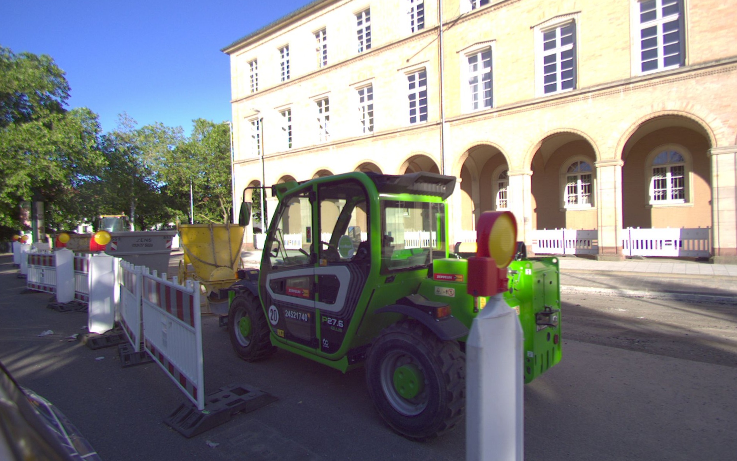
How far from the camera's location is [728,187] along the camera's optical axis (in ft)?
37.9

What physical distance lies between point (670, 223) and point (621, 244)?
11.1 ft

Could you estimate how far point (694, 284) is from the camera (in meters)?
9.34

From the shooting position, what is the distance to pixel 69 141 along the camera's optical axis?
28621mm

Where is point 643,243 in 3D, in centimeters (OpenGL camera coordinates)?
(1084, -50, -1538)

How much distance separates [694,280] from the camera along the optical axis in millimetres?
9879

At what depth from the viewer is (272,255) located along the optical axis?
4.04 meters

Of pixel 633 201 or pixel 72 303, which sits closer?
pixel 72 303

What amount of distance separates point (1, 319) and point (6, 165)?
102 ft

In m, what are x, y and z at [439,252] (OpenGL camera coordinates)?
(0.62, -0.19, -3.40)

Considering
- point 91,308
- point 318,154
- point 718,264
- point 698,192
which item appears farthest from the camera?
point 318,154

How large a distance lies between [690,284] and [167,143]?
1672 inches

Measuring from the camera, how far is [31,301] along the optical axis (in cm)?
893

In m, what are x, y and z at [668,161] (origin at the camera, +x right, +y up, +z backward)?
(13.74, 3.09, -17.86)

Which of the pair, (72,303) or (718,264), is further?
(718,264)

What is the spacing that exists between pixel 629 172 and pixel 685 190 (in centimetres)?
193

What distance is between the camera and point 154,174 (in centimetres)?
4299

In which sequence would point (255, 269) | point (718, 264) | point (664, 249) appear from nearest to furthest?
point (255, 269) → point (718, 264) → point (664, 249)

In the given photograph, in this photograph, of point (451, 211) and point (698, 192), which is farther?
point (698, 192)

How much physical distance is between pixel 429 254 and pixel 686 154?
1622 cm

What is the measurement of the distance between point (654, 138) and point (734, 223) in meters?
4.92

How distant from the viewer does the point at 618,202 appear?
43.6 feet

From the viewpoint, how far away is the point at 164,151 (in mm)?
38093
